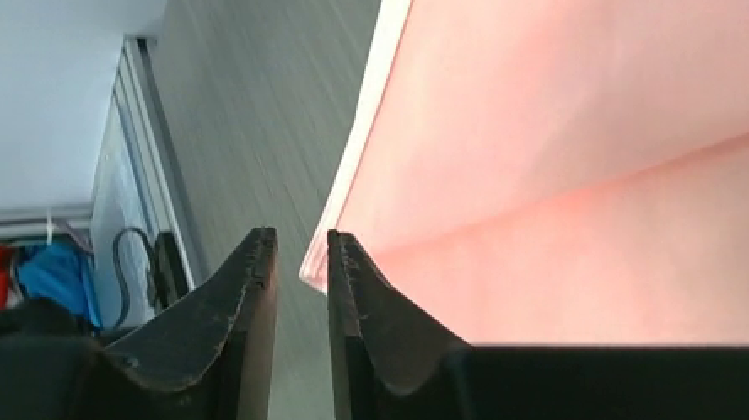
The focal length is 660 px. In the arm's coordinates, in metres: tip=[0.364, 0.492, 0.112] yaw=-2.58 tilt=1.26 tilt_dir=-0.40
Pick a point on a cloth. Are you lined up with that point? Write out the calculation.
Cloth: at (599, 144)
Spot straight below the gripper: (562, 227)
Gap right in the picture ≈ 0.014 m
Gap up in the picture ≈ 0.024 m
Picture right, in the arm's axes = (cos(yaw), sin(yaw)) = (cos(-2.58), sin(-2.58)) = (-0.846, -0.533)
Picture up, in the arm's axes = (-sin(yaw), cos(yaw)) = (0.533, -0.846)
Move = gap right * picture right + gap up * picture up = 0.014 * (-0.846, -0.533) + 0.024 * (0.533, -0.846) = (0.001, -0.028) m
New position = tip + move = (0.364, 0.492) + (0.001, -0.028) = (0.365, 0.464) m
Distance to move = sqrt(0.001^2 + (-0.028)^2) = 0.028 m
Lined up (within 0.02 m)? 0.028 >= 0.02, so no
